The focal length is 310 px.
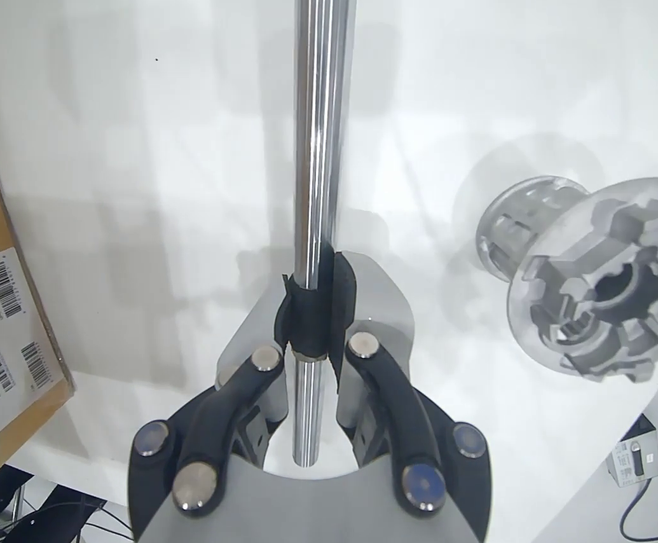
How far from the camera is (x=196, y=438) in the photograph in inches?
2.65

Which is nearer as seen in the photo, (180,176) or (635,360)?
(635,360)

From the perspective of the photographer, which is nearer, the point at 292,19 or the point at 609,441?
the point at 292,19

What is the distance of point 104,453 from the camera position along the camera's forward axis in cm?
25.8

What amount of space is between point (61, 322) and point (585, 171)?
298 mm

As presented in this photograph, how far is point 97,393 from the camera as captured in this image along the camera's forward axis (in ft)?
0.734

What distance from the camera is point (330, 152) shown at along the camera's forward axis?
90mm

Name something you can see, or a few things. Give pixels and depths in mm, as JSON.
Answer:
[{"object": "grey cast-metal hub", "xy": [606, 284], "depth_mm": 82}, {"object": "long chrome rod", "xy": [320, 116], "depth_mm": 84}]

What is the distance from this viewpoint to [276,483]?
2.47 inches

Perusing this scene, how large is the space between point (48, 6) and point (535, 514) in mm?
395

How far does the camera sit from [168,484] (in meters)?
0.064

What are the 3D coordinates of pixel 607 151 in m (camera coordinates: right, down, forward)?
(0.106, -0.045, 0.111)

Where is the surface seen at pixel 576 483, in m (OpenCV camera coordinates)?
(0.155, 0.134, 0.188)

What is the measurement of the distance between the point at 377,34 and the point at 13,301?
242 mm

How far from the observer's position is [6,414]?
6.67 inches

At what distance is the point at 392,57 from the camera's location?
0.109 m

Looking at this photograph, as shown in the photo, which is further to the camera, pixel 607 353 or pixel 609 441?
pixel 609 441

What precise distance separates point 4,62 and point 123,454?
0.284 m
